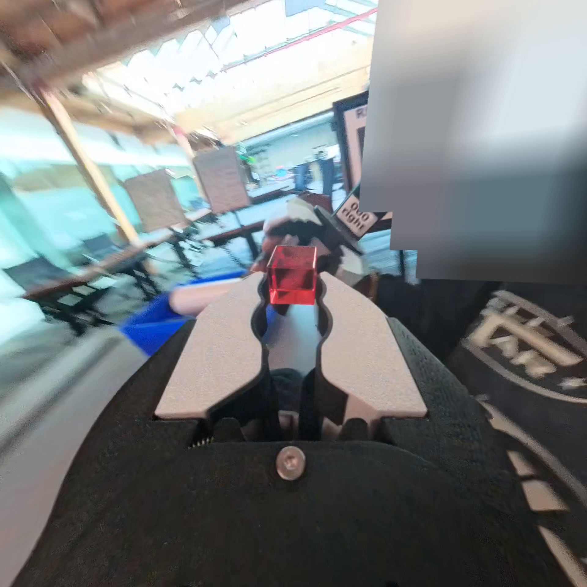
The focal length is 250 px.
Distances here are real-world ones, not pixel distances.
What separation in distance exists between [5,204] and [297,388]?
6340 mm

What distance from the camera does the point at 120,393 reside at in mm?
67

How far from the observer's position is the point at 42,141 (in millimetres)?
4572

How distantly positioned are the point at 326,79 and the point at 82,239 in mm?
5276

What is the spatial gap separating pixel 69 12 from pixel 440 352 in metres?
5.215

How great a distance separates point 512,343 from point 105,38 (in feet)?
16.457

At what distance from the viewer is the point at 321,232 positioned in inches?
9.57

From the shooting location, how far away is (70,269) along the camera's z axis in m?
2.312

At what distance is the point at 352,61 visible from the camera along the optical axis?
189.19 inches

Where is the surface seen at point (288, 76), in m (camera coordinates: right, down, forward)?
(-0.095, -4.342, 4.923)

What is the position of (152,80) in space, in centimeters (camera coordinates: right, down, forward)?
(-267.5, -404.1, 468.0)

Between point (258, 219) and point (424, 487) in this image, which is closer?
point (424, 487)

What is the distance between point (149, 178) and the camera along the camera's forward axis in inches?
54.05

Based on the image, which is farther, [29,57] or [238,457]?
[29,57]

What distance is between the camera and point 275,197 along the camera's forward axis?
2.815m

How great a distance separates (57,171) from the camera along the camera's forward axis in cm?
472.2

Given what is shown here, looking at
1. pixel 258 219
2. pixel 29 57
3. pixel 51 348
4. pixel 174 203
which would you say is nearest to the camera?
pixel 174 203
